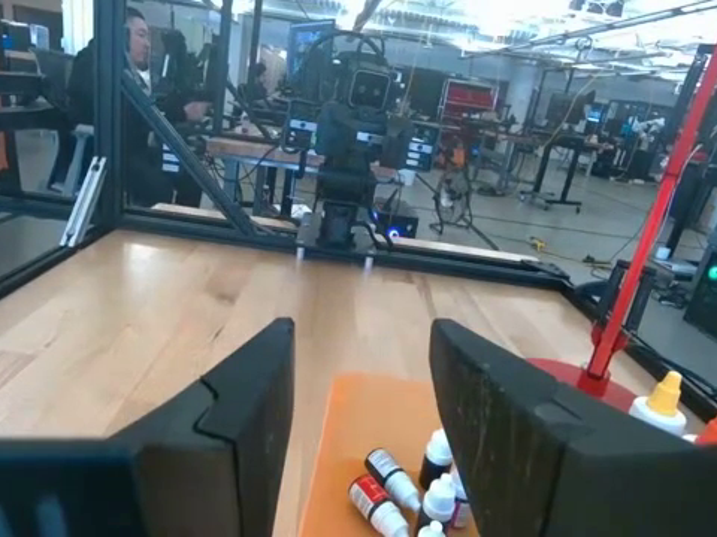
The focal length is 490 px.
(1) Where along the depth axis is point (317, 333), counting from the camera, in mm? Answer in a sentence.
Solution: Point (317, 333) lies at roughly 523 millimetres from the camera.
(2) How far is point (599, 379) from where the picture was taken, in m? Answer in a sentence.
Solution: The z-distance from the camera to point (599, 379) is 0.43 metres.
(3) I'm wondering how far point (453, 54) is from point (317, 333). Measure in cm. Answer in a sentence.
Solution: The segment joining point (317, 333) and point (453, 54) has a length of 356 centimetres.
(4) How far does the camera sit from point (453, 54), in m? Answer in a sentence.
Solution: Point (453, 54) has a depth from the camera of 3.60 metres.
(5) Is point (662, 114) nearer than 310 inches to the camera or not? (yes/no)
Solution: yes
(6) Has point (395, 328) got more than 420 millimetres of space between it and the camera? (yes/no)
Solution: yes
